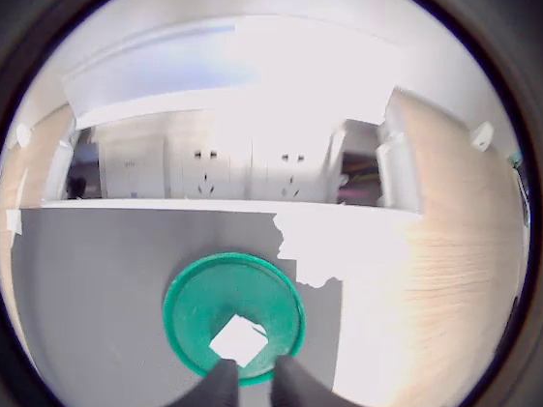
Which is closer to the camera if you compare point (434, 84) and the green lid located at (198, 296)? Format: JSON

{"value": "green lid located at (198, 296)"}

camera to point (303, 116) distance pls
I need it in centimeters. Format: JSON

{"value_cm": 26.1}

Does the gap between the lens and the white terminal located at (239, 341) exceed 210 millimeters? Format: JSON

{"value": false}

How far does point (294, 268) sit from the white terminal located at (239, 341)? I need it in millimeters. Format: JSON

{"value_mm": 55}

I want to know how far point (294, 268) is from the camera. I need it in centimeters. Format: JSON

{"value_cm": 15.9}

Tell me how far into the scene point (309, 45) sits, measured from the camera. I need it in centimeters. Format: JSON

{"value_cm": 15.5}

